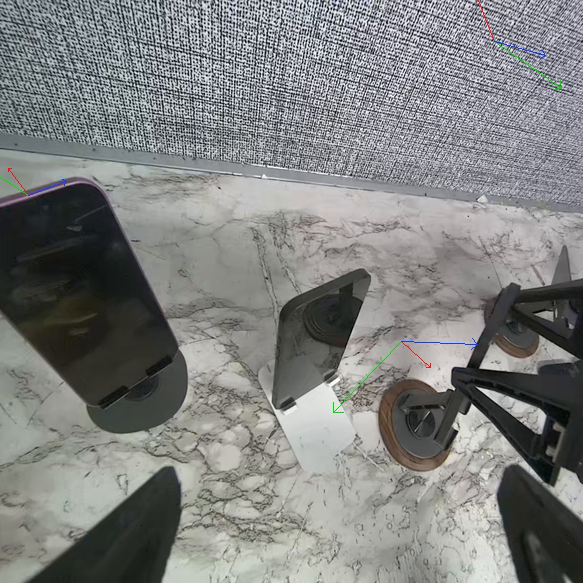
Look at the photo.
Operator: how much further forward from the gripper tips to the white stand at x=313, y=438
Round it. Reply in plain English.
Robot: The axial distance from the jaws to the white stand at x=313, y=438 is 17 cm.
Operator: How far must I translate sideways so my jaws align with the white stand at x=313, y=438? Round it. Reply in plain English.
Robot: To be in line with the white stand at x=313, y=438, the fingertips should slide 2 cm to the left.
